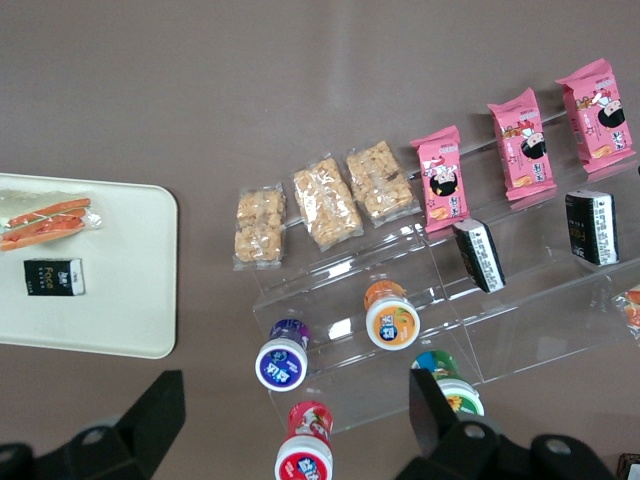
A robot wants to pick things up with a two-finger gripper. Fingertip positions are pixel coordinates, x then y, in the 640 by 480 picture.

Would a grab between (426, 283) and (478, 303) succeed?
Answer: No

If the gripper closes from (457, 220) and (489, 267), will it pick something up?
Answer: No

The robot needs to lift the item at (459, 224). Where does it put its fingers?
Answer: [[453, 262], [497, 245]]

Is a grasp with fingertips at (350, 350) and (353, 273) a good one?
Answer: No

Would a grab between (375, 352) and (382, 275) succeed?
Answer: Yes

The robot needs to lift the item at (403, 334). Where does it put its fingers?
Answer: [[357, 325], [423, 305]]

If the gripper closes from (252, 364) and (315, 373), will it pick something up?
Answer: Yes

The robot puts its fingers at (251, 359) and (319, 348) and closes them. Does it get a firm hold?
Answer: Yes

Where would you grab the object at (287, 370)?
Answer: [[253, 345], [316, 366]]

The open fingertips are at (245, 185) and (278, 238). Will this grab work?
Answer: No

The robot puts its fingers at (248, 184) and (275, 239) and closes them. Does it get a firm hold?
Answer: No

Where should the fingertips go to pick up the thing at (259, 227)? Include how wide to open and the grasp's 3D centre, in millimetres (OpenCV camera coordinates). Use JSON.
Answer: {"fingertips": [[232, 225], [292, 228]], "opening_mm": 83, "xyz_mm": [-86, -19, 533]}

